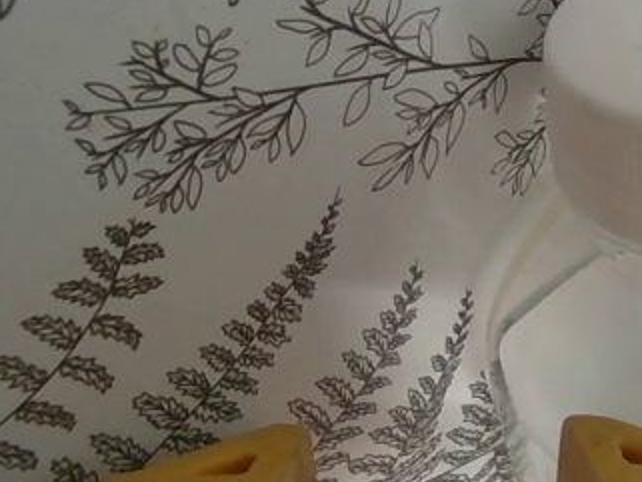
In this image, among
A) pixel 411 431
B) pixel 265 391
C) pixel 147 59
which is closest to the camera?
pixel 147 59

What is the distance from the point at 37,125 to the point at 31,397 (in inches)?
1.09

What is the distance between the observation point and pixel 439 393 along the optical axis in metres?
0.12

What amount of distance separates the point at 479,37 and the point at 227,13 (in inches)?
1.29

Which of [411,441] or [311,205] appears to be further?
[411,441]

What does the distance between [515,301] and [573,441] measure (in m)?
0.04

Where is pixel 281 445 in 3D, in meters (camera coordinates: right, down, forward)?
(-0.004, 0.021, 0.087)

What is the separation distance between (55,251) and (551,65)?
5.2 cm

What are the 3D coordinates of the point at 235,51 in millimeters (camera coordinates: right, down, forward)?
(-8, -18, 75)

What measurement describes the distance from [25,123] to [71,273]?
0.051 feet

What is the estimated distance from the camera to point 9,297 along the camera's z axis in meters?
0.07

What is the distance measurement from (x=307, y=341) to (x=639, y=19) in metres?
0.05

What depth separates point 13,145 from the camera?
2.71 inches

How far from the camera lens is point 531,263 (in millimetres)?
116

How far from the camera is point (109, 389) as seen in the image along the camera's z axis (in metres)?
0.09

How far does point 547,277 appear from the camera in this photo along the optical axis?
120mm

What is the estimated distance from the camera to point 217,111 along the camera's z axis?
77mm

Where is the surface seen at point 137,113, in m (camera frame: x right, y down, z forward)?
(-0.017, -0.012, 0.073)

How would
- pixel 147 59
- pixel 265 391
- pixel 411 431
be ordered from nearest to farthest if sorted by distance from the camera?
pixel 147 59
pixel 265 391
pixel 411 431

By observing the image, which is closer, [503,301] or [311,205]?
[311,205]

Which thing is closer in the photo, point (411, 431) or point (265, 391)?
point (265, 391)

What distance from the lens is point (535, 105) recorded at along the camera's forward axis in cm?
10.1

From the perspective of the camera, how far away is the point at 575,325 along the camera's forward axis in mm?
117
